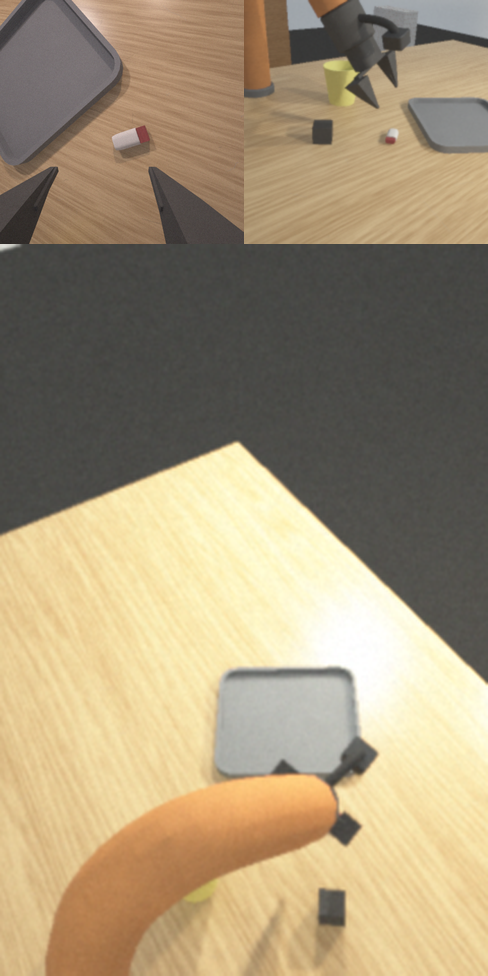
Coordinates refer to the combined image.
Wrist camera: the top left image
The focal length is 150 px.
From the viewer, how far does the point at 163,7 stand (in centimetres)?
19.0

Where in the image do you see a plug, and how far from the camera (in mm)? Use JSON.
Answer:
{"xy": [131, 138], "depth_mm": 175}

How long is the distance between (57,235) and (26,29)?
0.324 m

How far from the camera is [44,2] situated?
0.231 m

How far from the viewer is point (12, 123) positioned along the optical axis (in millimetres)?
232

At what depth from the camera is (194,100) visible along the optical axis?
175mm

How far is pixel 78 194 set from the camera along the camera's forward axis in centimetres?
20.1

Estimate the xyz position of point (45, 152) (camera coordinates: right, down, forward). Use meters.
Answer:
(-0.117, 0.046, 0.218)

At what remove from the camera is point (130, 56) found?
19.6 centimetres

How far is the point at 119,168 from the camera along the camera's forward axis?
191 mm

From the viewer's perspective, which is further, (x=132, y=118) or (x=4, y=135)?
(x=4, y=135)

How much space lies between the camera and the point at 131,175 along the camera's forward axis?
0.612 feet

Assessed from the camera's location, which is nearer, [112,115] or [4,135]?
[112,115]

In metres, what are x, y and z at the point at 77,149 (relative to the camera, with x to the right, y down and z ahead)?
(-0.064, 0.040, 0.206)

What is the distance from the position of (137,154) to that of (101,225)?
0.347 ft

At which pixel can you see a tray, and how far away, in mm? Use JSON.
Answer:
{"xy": [39, 76], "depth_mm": 225}

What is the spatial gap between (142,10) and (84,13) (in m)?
0.087

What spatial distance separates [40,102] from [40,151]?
75 millimetres
